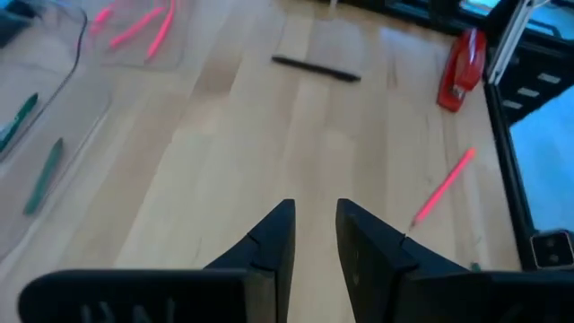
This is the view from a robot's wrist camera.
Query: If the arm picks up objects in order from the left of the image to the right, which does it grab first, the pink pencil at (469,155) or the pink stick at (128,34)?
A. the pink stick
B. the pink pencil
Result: A. the pink stick
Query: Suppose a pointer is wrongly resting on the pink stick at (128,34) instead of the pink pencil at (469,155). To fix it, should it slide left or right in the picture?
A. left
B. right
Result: B. right
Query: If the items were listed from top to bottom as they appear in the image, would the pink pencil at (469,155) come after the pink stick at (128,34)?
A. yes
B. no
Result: A. yes
